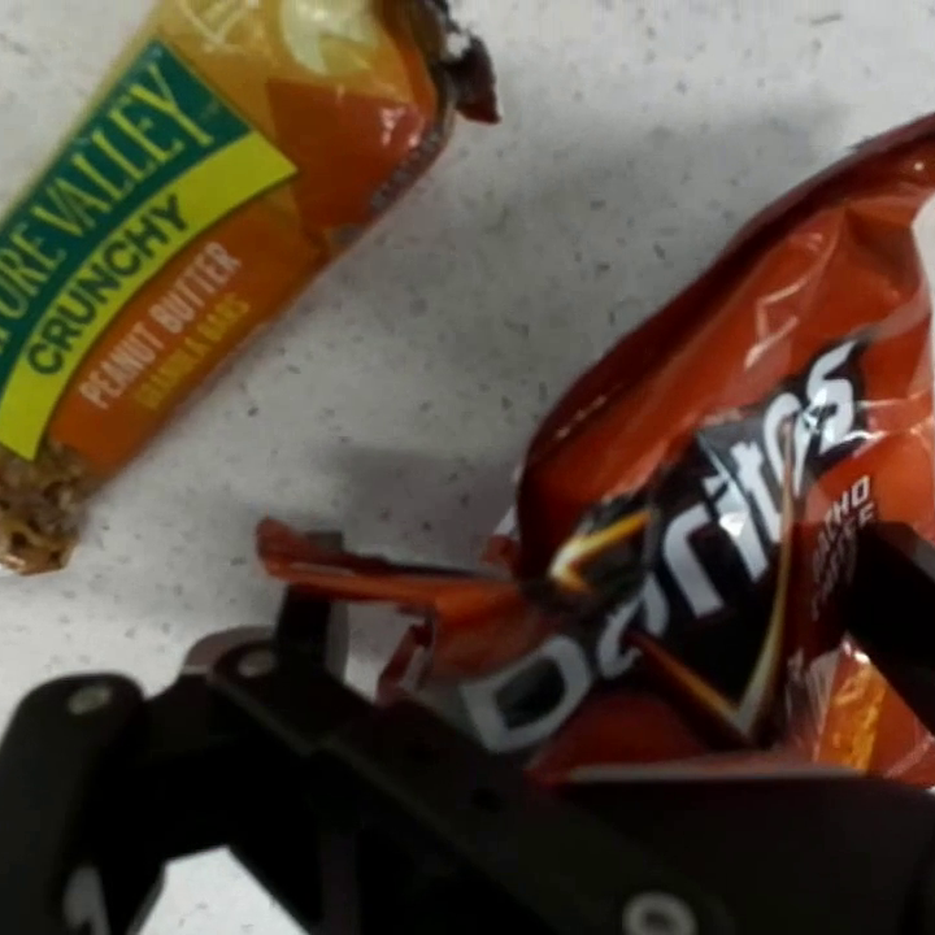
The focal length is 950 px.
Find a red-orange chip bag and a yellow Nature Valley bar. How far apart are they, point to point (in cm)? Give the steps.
Red-orange chip bag: at (653, 653), depth ≈ 13.4 cm
Yellow Nature Valley bar: at (261, 127), depth ≈ 13.2 cm
Offset across the image ≈ 9.2 cm
Depth offset = 13.4 - 13.2 = 0.2 cm
Total distance = √(offset across the image² + depth offset²) = √(9.2² + 0.2²) = 9.2 cm
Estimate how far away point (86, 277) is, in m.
0.142
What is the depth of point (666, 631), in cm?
13.4
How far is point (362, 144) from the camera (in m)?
0.134
